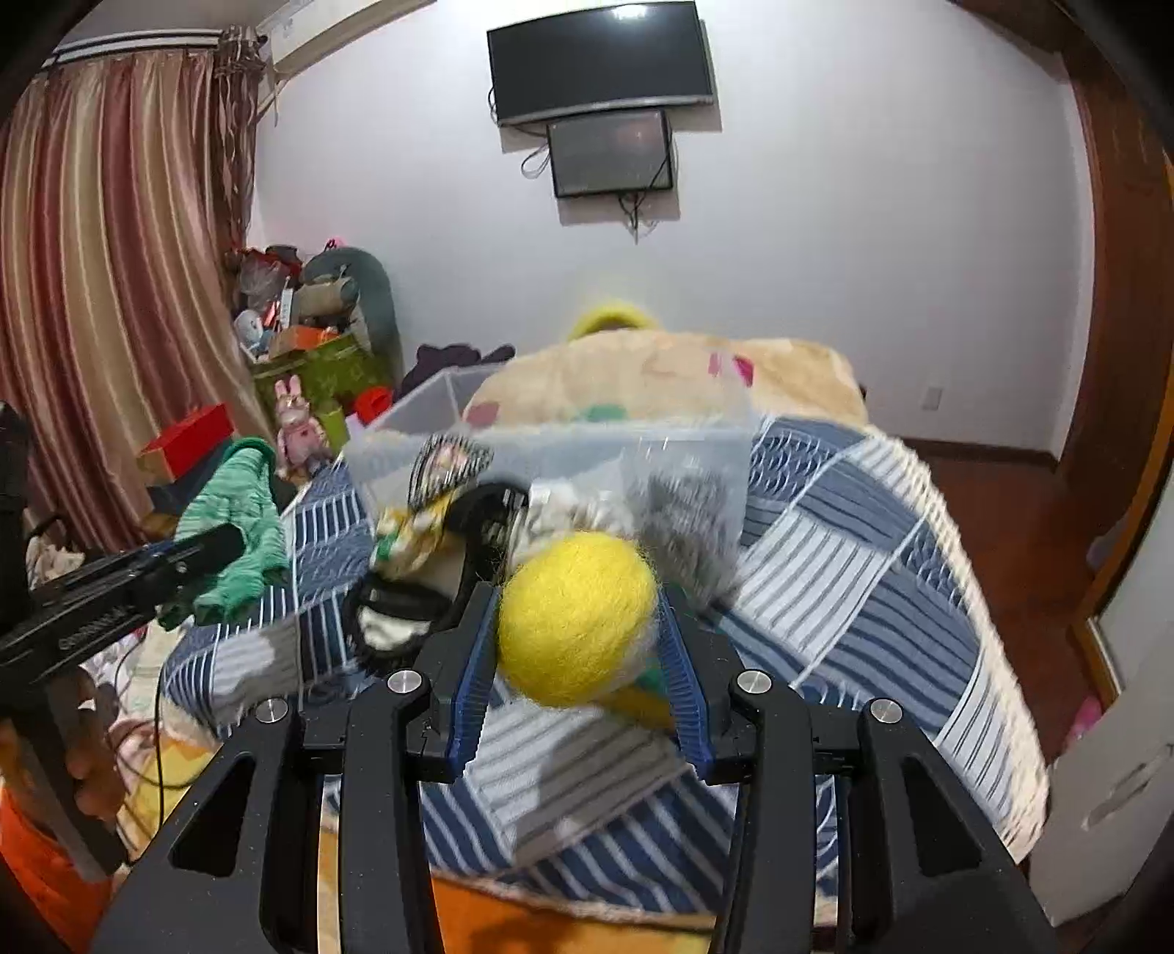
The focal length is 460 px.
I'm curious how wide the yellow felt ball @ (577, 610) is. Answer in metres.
It's about 0.038 metres across.
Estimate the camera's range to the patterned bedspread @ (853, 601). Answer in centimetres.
About 18.6 centimetres.
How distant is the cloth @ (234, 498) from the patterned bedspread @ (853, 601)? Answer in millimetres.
Estimated: 309 millimetres.
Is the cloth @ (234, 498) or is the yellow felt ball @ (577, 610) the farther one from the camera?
The cloth is the farther one.
